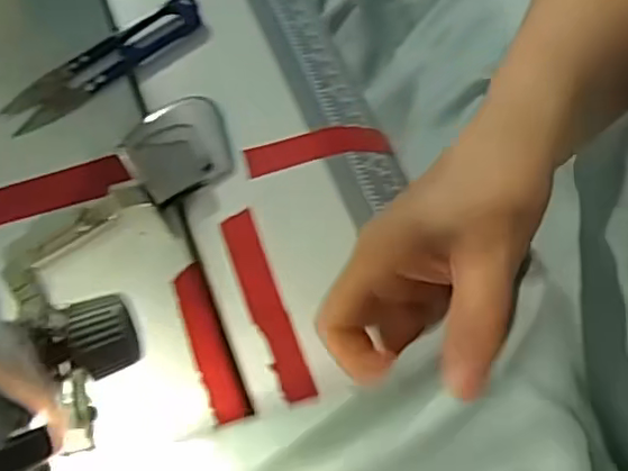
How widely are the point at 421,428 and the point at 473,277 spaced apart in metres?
0.063

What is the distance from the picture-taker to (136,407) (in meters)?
0.293

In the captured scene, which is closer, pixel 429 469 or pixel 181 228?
pixel 429 469

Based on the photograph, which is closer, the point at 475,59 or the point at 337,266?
the point at 337,266

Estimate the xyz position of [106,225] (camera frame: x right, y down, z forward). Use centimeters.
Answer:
(-10.1, -0.5, 32.4)

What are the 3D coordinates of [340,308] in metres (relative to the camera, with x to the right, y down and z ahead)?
(0.011, 0.029, 0.262)

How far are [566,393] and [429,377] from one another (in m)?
0.057

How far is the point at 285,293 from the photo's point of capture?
0.318m

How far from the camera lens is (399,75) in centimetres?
63.8

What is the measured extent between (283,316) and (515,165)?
125 mm

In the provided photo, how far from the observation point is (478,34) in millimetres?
584

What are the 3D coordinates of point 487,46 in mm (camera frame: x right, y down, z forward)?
(146, -159, 563)

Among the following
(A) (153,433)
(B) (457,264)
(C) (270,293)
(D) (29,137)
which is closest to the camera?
(B) (457,264)

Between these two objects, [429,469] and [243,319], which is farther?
[243,319]

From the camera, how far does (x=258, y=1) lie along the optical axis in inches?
15.22

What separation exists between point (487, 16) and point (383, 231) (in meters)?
0.406

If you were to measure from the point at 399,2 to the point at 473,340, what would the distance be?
55.4 centimetres

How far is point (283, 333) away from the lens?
1.013 feet

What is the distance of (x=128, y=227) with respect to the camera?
0.327m

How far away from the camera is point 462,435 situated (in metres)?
0.264

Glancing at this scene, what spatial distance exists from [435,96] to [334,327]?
35.2 centimetres

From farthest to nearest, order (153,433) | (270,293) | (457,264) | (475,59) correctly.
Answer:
1. (475,59)
2. (270,293)
3. (153,433)
4. (457,264)

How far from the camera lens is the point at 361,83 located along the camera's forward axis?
27.34 inches
